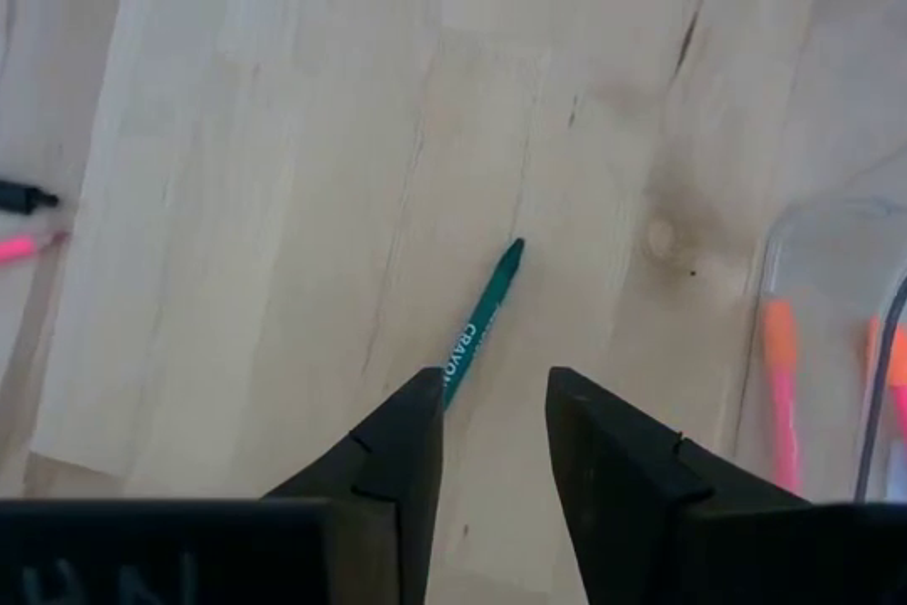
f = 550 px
If a flashlight at the pink pencil near (20, 246) were aimed straight at the dark green pen near (498, 286), which way across the photo would its beam point, left or right?
a. left b. right

b. right

Which is horizontally closer to the image's right edge, the dark green pen near (498, 286) or the pink pencil near (20, 246)?
a. the pink pencil b. the dark green pen

b. the dark green pen

